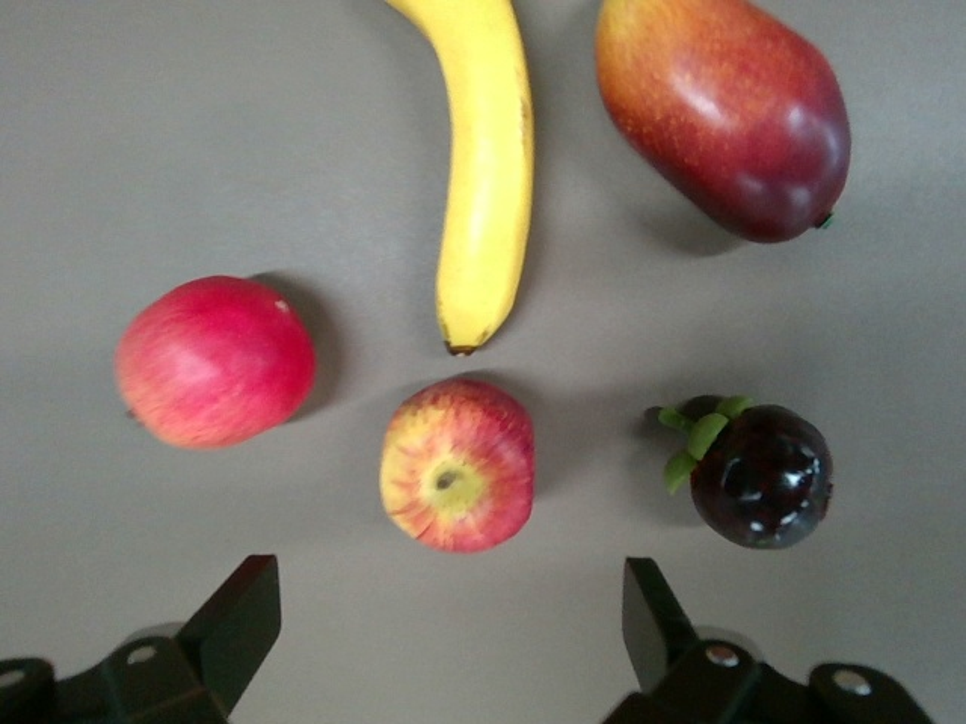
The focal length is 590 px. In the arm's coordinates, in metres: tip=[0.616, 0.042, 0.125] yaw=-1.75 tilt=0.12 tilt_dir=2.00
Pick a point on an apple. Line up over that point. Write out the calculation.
Apple: pixel (458, 451)
Spot straight below the gripper: (481, 491)
Gap right in the image ≈ -0.009 m
Gap up in the image ≈ 0.017 m
Image right, in the arm's axes = (cos(yaw), sin(yaw)) = (cos(-1.75), sin(-1.75)) = (-0.178, -0.984)
Image up, in the arm's axes = (-sin(yaw), cos(yaw)) = (0.984, -0.178)
Move = gap right × image right + gap up × image up = -0.009 × (-0.178, -0.984) + 0.017 × (0.984, -0.178) = (0.018, 0.006) m
Goal = tip + move = (0.616, 0.042) + (0.018, 0.006) = (0.634, 0.048) m
Distance to move = √(0.018² + 0.006²) = 0.019 m
Already lined up (within 0.02 m)? 0.019 < 0.02, so yes
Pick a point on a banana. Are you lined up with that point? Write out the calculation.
Banana: pixel (471, 33)
Spot straight below the gripper: (481, 491)
Gap right in the image ≈ -0.001 m
Gap up in the image ≈ 0.181 m
Image right, in the arm's axes = (cos(yaw), sin(yaw)) = (cos(-1.75), sin(-1.75)) = (-0.178, -0.984)
Image up, in the arm's axes = (-sin(yaw), cos(yaw)) = (0.984, -0.178)
Move = gap right × image right + gap up × image up = -0.001 × (-0.178, -0.984) + 0.181 × (0.984, -0.178) = (0.178, -0.031) m
Goal = tip + move = (0.616, 0.042) + (0.178, -0.031) = (0.794, 0.011) m
Distance to move = √(0.178² + (-0.031)²) = 0.181 m
Lined up (within 0.02 m)? 0.181 ≥ 0.02, so no
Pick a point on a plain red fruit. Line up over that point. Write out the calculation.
Plain red fruit: pixel (216, 361)
Spot straight below the gripper: (481, 491)
Gap right in the image ≈ -0.103 m
Gap up in the image ≈ 0.057 m
Image right, in the arm's axes = (cos(yaw), sin(yaw)) = (cos(-1.75), sin(-1.75)) = (-0.178, -0.984)
Image up, in the arm's axes = (-sin(yaw), cos(yaw)) = (0.984, -0.178)
Move = gap right × image right + gap up × image up = -0.103 × (-0.178, -0.984) + 0.057 × (0.984, -0.178) = (0.074, 0.091) m
Goal = tip + move = (0.616, 0.042) + (0.074, 0.091) = (0.690, 0.133) m
Distance to move = √(0.074² + 0.091²) = 0.117 m
Already lined up (within 0.02 m)? 0.117 ≥ 0.02, so no
